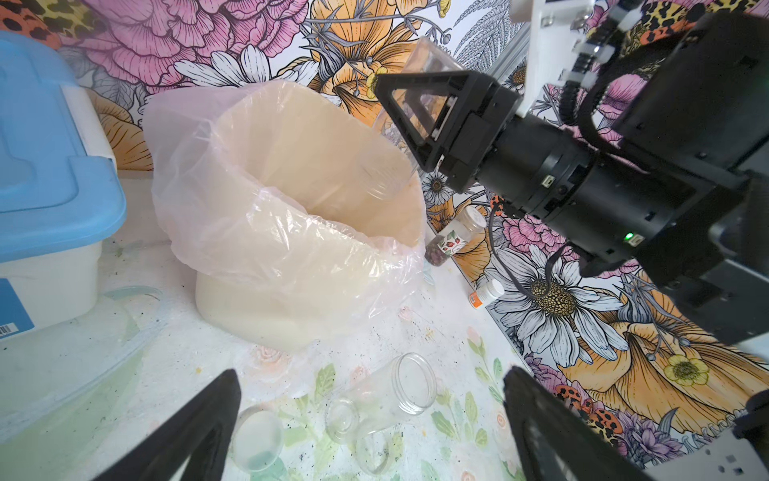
The thin plastic bag at <302, 253> lies ahead of the gripper tips, along the gripper axis, by 4.6 inches.
The TCP must translate sideways to align with the thin plastic bag at <302, 253>, by 2.2 inches to the left.
